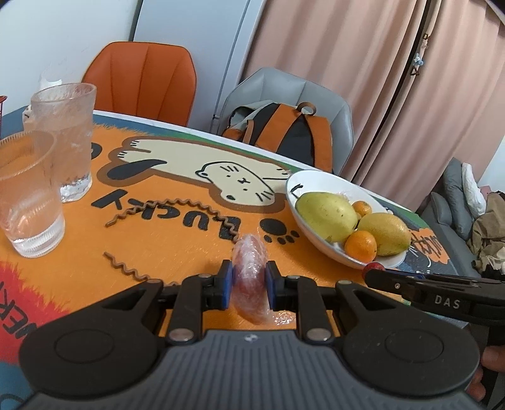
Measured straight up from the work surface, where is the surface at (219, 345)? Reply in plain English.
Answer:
It's 12.4 cm up.
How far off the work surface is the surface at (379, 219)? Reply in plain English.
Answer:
Its height is 5.9 cm.
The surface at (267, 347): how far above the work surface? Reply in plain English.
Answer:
Its height is 12.8 cm.
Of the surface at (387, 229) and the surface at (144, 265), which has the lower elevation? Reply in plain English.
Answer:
It's the surface at (144, 265).
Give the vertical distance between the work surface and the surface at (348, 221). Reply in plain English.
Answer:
It's 5.5 cm up.
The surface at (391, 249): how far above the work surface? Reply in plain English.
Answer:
Its height is 4.0 cm.
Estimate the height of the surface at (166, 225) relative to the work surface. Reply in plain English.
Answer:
It's 0.0 cm up.
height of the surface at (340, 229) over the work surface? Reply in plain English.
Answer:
Its height is 4.5 cm.
